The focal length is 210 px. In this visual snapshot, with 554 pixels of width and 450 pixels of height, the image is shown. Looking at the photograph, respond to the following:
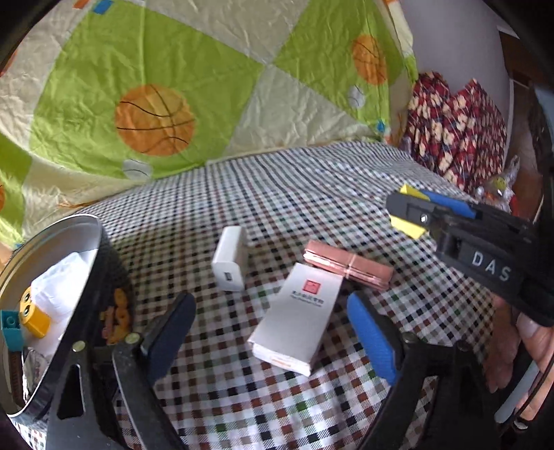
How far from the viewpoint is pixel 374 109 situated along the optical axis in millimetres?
468

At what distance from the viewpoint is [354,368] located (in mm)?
119

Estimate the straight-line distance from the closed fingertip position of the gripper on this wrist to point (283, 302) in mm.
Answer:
18

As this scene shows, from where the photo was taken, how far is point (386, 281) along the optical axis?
0.138 meters

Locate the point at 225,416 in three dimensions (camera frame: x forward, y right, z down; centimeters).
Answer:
(9.8, -2.9, 11.7)

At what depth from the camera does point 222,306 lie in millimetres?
170

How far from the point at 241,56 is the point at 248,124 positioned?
15.2 cm

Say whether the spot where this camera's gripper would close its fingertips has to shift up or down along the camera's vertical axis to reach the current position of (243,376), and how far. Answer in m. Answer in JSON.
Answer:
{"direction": "down", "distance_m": 0.062}

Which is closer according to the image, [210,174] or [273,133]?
[210,174]

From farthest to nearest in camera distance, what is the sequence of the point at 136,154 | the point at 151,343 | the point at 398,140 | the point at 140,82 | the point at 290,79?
the point at 398,140 > the point at 290,79 > the point at 136,154 > the point at 140,82 > the point at 151,343

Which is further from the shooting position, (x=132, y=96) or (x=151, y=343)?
(x=132, y=96)

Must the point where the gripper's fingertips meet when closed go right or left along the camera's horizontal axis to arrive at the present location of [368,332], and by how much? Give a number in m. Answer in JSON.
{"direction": "right", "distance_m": 0.043}

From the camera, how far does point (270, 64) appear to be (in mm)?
330

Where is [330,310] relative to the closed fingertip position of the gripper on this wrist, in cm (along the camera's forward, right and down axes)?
(0.4, 4.1, 1.5)

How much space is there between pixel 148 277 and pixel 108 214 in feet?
0.761

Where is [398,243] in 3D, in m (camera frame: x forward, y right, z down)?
(0.216, 0.149, 0.008)

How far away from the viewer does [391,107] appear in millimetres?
504

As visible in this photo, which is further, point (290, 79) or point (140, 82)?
point (290, 79)

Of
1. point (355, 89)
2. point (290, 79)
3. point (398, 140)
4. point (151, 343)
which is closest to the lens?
point (151, 343)

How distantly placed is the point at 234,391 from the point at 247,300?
7.8 centimetres

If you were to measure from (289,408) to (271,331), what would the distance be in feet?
0.183

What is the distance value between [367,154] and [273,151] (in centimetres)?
22.4

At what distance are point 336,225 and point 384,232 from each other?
62mm

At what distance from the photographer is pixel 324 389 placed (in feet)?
0.360

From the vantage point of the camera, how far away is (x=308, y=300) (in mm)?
142

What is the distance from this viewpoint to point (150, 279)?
19.4cm

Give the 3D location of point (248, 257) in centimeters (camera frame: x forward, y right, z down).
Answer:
(21.4, -2.3, 2.1)
